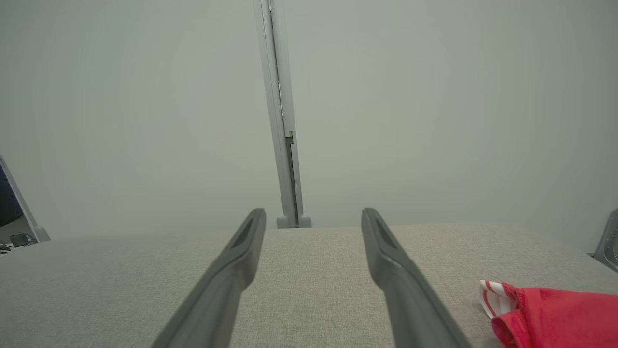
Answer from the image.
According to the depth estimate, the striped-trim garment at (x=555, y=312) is seven inches from the camera.
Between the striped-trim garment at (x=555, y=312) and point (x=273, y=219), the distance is twenty-seven inches.
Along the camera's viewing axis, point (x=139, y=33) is twenty-four inches out.
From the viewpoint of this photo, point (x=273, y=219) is thirty-one inches away.
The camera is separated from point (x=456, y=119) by twenty-four inches.
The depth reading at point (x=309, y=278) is twelve inches.
